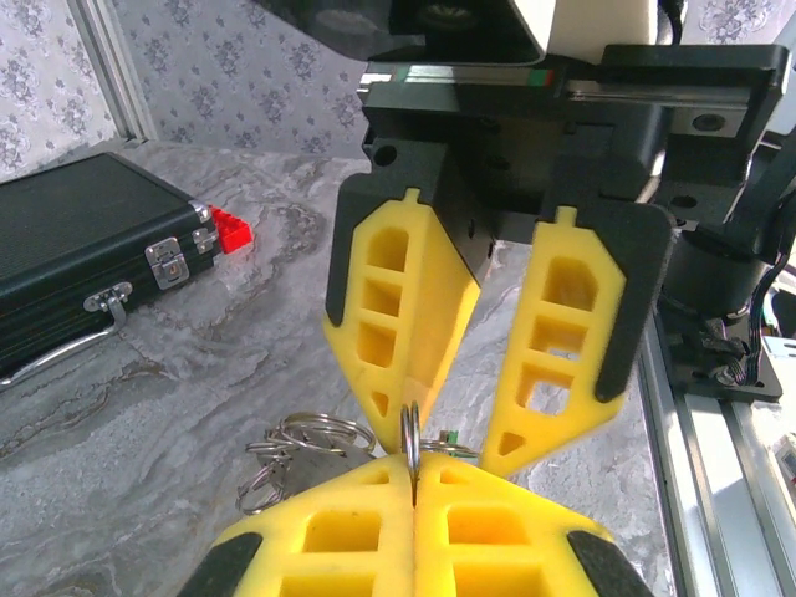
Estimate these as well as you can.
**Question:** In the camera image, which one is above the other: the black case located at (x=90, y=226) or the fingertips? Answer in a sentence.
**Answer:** In the camera image, the black case located at (x=90, y=226) is above the fingertips.

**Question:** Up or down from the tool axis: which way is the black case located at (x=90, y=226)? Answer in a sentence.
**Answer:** It's down in the gripper's frame.

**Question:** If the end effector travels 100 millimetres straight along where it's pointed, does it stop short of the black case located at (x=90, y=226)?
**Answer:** Yep

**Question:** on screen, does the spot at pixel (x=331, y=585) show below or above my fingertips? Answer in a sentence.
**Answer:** The spot at pixel (x=331, y=585) appears below the fingertips in the frame.

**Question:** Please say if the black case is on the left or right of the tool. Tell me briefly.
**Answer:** Hmm, left.

